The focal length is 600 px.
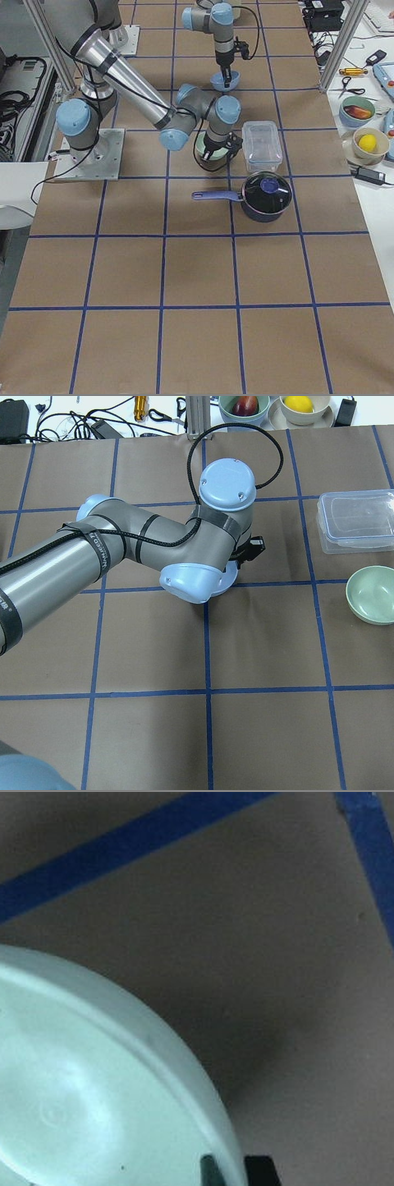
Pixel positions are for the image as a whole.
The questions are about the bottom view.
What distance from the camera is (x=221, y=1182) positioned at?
0.460 feet

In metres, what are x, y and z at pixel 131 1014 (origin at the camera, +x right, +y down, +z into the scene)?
(-0.015, 0.006, 0.140)

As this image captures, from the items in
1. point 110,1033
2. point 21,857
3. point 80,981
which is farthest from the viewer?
point 21,857

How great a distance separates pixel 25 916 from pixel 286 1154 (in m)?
0.113

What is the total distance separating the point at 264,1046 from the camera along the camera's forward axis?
186 mm

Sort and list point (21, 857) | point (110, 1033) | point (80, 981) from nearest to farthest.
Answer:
point (110, 1033) < point (80, 981) < point (21, 857)

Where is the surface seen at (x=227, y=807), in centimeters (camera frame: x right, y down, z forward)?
(0.8, -4.9, 16.1)

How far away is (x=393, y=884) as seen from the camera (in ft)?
0.548

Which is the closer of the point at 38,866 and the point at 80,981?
the point at 80,981

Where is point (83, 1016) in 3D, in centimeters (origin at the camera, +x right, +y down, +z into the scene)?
(-2.5, 0.6, 13.0)

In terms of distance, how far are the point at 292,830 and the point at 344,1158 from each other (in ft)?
0.354

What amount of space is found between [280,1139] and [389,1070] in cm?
4.1

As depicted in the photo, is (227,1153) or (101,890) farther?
(101,890)

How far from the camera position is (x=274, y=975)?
177mm

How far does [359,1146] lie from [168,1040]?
88mm

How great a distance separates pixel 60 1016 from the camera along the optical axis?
16.6 cm

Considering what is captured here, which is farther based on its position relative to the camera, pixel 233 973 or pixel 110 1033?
pixel 233 973

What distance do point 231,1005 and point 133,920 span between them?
3.9 cm

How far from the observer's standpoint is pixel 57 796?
16.2cm

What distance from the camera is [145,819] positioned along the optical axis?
0.163 metres

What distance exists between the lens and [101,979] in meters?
0.158

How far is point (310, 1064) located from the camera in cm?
18.7

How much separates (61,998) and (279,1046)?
0.258 ft
